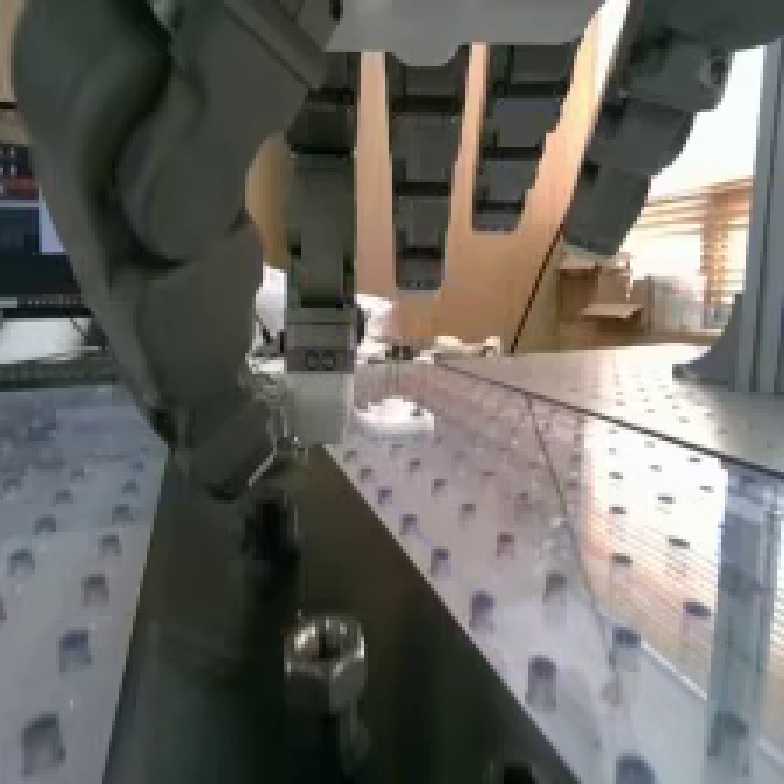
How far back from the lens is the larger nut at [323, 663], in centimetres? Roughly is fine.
~7 centimetres

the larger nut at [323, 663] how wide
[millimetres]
~12 millimetres

